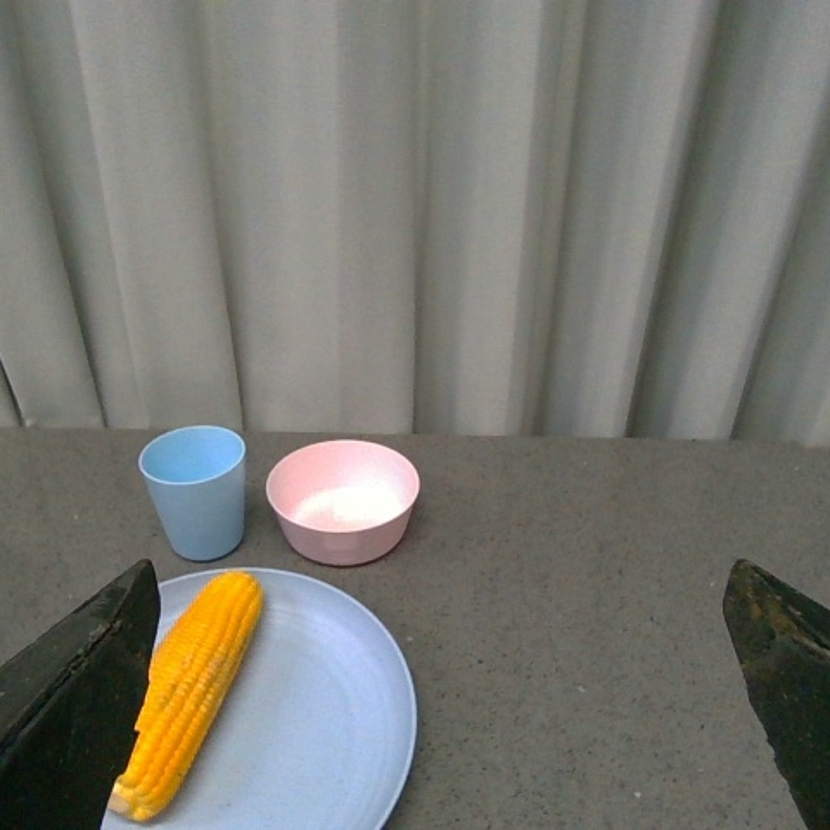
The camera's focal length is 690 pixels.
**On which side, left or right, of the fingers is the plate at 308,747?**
left

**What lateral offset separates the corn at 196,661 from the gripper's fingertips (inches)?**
left 4.3 in

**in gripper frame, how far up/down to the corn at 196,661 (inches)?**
down 9.5 in

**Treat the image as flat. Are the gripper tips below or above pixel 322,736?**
above

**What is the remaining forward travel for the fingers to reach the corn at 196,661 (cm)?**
19.1 cm

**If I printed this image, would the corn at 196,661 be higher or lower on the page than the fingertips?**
lower

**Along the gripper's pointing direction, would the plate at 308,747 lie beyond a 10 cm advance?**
yes

